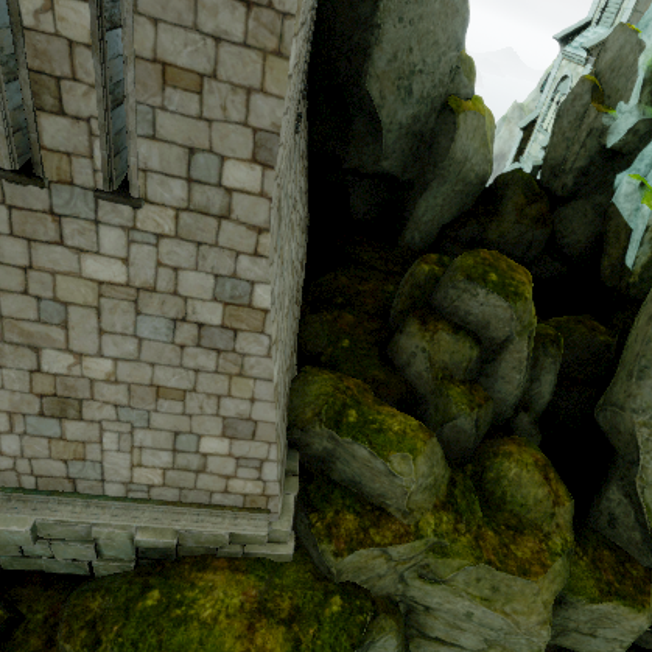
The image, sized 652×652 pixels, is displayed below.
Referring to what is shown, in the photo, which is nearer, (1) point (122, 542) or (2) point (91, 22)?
(2) point (91, 22)

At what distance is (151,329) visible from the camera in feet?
22.4

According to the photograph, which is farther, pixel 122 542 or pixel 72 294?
pixel 122 542

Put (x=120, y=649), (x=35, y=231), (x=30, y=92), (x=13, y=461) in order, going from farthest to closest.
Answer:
(x=13, y=461), (x=120, y=649), (x=35, y=231), (x=30, y=92)

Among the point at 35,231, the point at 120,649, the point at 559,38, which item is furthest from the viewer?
the point at 559,38

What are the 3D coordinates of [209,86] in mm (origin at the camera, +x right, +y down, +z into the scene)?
(-1127, -2382, 5506)

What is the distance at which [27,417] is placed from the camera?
24.1 ft

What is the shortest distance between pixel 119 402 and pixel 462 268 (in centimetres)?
741

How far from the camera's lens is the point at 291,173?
9878 mm

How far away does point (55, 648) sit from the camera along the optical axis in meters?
7.44

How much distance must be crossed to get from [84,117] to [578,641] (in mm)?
12224

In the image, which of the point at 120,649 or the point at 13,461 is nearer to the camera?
the point at 120,649

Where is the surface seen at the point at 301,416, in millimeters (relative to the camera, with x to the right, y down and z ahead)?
(-426, 1738, 9404)

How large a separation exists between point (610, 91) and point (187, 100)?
14751mm

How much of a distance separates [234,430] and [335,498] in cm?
266

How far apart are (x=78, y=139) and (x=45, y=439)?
4.15 m

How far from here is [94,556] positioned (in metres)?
8.08

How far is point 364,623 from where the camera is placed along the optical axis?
7.66m

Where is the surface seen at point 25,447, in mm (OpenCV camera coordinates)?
(-4178, 1767, 7538)

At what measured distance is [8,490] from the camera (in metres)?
7.76

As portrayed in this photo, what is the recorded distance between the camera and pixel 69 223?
6.29 m

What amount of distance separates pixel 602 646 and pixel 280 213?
10629mm

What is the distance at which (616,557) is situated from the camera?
931 cm
